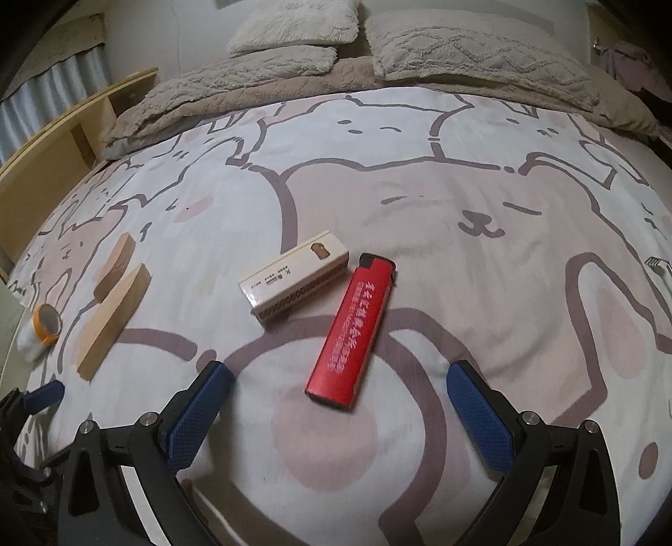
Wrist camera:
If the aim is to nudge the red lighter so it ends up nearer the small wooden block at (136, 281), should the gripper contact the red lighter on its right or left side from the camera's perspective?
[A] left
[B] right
[B] right
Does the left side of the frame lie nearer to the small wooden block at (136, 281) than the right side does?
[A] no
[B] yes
[B] yes
